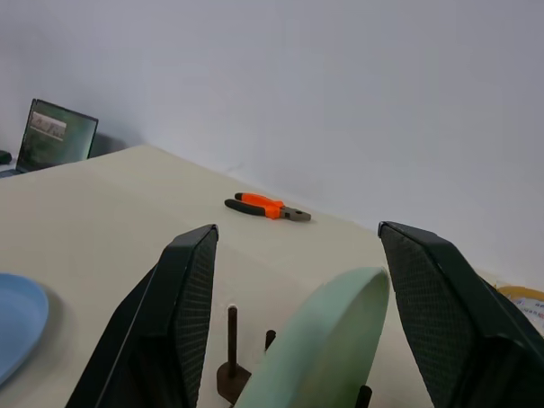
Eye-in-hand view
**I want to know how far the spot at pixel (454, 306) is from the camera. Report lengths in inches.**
around 2.6 inches

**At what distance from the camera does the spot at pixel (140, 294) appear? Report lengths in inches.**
around 2.7 inches

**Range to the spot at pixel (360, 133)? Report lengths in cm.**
around 55.4 centimetres

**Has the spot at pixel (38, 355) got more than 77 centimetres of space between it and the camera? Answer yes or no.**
no

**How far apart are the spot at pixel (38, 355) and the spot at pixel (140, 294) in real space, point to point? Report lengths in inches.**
around 13.4 inches

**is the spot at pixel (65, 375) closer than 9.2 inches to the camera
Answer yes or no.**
no

